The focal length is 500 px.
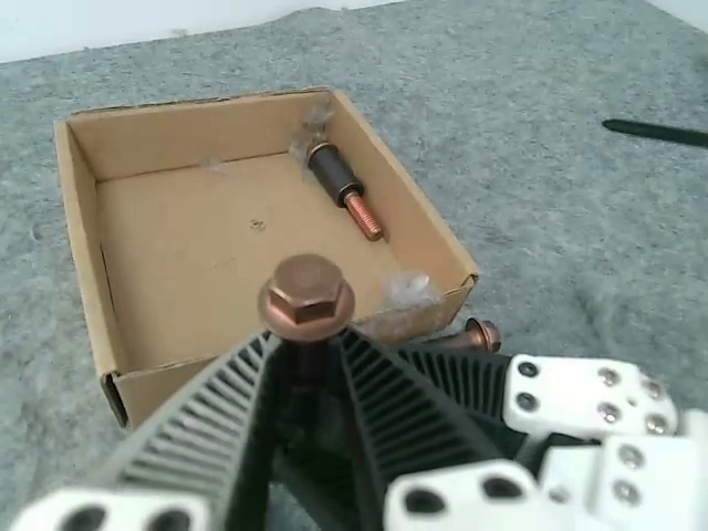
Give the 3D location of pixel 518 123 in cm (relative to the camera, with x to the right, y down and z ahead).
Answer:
(12.3, -11.0, 37.5)

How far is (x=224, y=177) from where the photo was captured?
0.302 metres

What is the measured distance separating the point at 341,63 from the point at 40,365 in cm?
31.2

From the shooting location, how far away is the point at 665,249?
305 millimetres

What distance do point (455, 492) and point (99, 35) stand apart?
0.433 metres

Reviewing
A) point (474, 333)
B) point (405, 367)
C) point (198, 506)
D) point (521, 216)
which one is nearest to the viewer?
point (198, 506)

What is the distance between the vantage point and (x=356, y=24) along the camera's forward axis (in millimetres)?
447

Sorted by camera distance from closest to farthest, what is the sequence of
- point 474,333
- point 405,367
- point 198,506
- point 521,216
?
1. point 198,506
2. point 405,367
3. point 474,333
4. point 521,216

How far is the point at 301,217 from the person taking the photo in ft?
0.945

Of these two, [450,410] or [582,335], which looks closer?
[450,410]

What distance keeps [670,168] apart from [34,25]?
466 millimetres

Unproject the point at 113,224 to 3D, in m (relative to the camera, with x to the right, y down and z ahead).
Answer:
(-0.130, -0.025, 0.271)

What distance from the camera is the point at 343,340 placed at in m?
0.119

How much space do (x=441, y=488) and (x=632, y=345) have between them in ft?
0.752

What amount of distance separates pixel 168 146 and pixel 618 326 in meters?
0.269

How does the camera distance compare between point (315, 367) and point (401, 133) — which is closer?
point (315, 367)

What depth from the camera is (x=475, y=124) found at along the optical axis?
0.370m

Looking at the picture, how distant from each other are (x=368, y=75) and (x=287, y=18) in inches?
4.18

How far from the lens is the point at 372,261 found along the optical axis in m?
0.273

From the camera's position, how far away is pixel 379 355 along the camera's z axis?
0.111 meters

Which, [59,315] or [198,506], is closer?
[198,506]

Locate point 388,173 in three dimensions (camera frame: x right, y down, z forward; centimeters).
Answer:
(1.9, -5.2, 27.1)

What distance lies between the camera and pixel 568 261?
0.958 feet
